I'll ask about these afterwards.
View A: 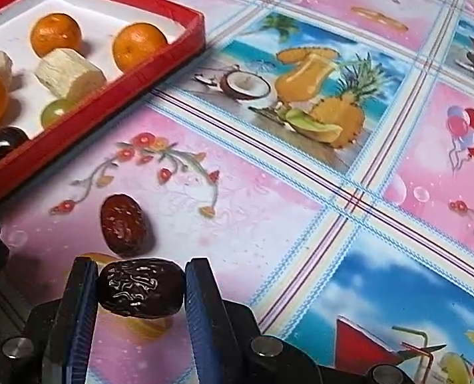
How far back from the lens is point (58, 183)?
approx. 203 mm
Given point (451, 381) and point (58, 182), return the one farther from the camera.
point (58, 182)
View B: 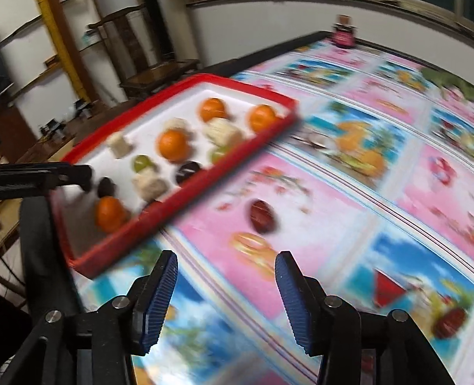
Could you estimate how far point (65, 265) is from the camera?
approx. 192 mm
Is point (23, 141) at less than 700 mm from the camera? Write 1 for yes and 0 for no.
0
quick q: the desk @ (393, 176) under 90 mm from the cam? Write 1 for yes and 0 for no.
0
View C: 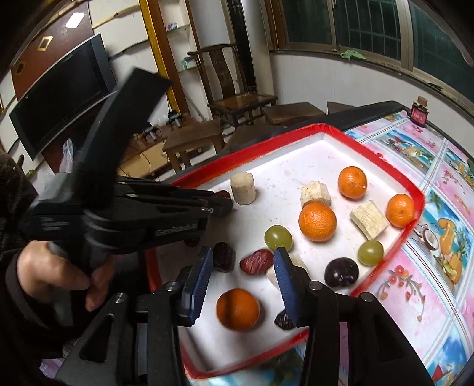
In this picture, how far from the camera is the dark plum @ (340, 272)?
approx. 119 mm
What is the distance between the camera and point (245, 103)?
approx. 1247 mm
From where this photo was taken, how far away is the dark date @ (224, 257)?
approx. 154 mm
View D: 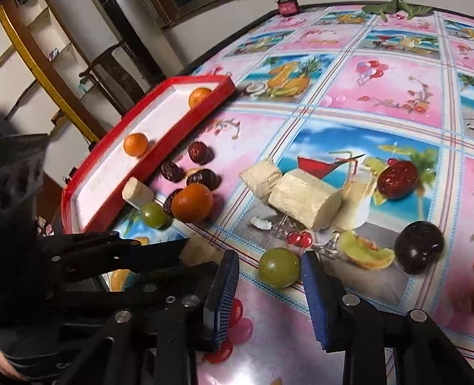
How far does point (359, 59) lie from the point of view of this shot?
approx. 234 mm
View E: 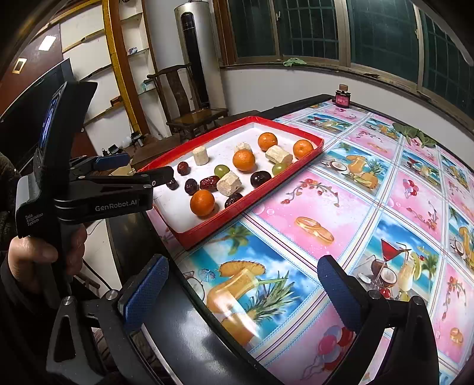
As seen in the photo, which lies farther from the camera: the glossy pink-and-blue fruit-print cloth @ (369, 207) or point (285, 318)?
the glossy pink-and-blue fruit-print cloth @ (369, 207)
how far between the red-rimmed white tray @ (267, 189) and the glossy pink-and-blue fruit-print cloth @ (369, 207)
approx. 155 mm
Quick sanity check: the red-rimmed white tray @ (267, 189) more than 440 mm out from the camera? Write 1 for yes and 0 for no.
0
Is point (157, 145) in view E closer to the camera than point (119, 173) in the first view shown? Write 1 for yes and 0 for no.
0
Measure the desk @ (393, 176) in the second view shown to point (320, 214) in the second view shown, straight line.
approx. 98 mm
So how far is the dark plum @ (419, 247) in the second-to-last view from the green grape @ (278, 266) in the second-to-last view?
approx. 76 mm
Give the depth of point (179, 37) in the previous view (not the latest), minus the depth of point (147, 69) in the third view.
490 mm
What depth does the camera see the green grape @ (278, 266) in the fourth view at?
approx. 118 mm
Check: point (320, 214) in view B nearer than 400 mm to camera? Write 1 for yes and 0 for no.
1
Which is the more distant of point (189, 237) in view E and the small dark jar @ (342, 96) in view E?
the small dark jar @ (342, 96) in view E
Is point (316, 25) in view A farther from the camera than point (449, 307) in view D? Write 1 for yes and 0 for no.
1
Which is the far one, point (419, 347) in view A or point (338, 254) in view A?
point (338, 254) in view A
